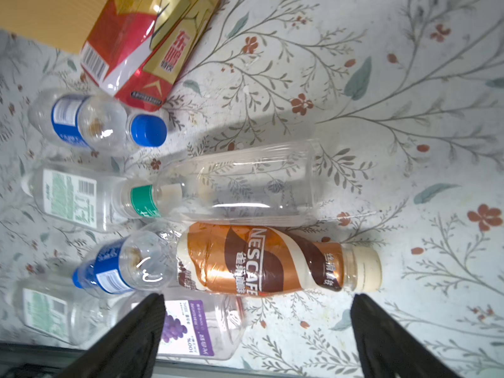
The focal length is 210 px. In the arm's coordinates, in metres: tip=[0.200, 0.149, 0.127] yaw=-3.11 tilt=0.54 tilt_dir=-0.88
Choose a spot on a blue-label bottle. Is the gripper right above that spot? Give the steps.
Blue-label bottle: pixel (123, 266)
Spot straight below the gripper: (289, 248)
Error right in the image ≈ -0.156 m
Error up in the image ≈ -0.028 m
Image right, in the arm's axes = (cos(yaw), sin(yaw)) = (cos(-3.11), sin(-3.11)) = (-1.000, -0.032)
Image up, in the arm's axes = (-sin(yaw), cos(yaw)) = (0.032, -1.000)
Move = error right * image right + error up * image up = -0.156 * (-1.000, -0.032) + (-0.028) * (0.032, -1.000) = (0.155, 0.033) m
New position = tip + move = (0.200, 0.149) + (0.155, 0.033) = (0.355, 0.182) m
Distance to move = sqrt(0.155^2 + 0.033^2) = 0.158 m
Lined up (within 0.02 m)? 0.158 >= 0.02, so no
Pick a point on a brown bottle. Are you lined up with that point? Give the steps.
Brown bottle: pixel (261, 261)
Spot straight below the gripper: (289, 248)
Error right in the image ≈ -0.018 m
Error up in the image ≈ -0.007 m
Image right, in the arm's axes = (cos(yaw), sin(yaw)) = (cos(-3.11), sin(-3.11)) = (-1.000, -0.032)
Image up, in the arm's axes = (-sin(yaw), cos(yaw)) = (0.032, -1.000)
Move = error right * image right + error up * image up = -0.018 * (-1.000, -0.032) + (-0.007) * (0.032, -1.000) = (0.018, 0.008) m
New position = tip + move = (0.200, 0.149) + (0.018, 0.008) = (0.218, 0.157) m
Distance to move = sqrt(0.018^2 + 0.008^2) = 0.01970 m
Lined up (within 0.02 m)? 0.01970 < 0.02, so yes
